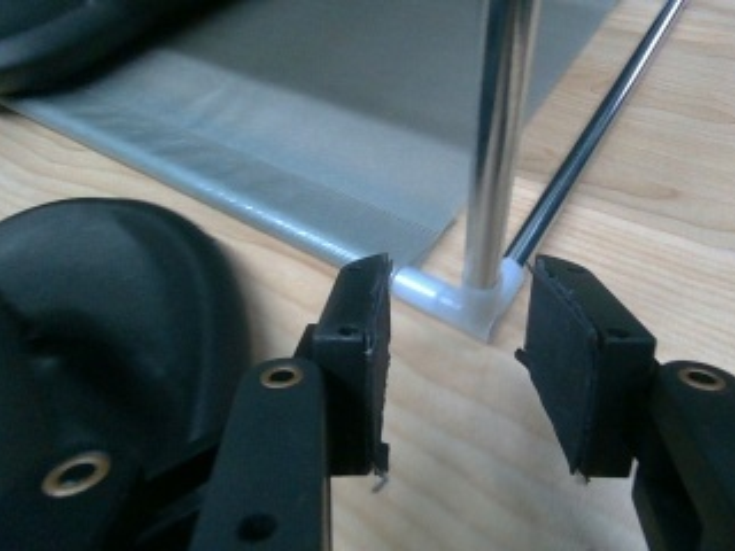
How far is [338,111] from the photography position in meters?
0.24

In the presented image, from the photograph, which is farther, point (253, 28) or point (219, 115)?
point (253, 28)

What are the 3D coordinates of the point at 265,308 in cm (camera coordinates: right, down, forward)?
(-3.4, 1.1, 17.4)

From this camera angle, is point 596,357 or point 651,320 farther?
point 651,320

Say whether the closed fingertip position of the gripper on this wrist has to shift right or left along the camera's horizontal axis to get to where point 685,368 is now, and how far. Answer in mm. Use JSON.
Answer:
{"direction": "right", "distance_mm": 27}

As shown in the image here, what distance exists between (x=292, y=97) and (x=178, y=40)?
0.328 feet

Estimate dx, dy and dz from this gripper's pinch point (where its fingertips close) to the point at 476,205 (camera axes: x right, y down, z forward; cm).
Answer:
(1.0, -2.4, 1.5)

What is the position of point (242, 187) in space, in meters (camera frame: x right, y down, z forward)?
(-0.051, -0.036, 0.210)

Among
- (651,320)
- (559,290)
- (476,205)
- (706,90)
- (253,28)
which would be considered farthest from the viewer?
(253,28)

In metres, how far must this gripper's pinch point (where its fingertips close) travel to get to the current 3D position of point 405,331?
0.05

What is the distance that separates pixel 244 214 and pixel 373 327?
0.14 m

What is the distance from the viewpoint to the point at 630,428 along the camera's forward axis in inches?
2.81

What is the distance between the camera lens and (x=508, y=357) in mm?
151

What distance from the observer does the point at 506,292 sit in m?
0.15

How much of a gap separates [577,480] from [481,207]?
0.08 meters

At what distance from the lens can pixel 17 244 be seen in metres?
0.18

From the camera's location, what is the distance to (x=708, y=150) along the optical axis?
196mm

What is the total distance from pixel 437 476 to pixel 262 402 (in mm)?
83

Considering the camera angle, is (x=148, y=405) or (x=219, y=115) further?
(x=219, y=115)

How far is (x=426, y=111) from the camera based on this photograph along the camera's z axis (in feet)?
0.76

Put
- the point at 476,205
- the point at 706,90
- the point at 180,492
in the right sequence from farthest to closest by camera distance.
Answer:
the point at 706,90 → the point at 476,205 → the point at 180,492

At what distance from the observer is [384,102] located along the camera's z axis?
23.9 cm

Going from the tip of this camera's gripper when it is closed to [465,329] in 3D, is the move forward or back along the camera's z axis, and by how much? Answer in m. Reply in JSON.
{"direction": "forward", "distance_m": 0.045}

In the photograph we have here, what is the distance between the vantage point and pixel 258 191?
20.7 cm

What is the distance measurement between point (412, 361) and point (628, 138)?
140 millimetres

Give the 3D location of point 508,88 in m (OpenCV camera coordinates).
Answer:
(0.030, -0.040, 0.103)

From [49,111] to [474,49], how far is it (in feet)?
0.71
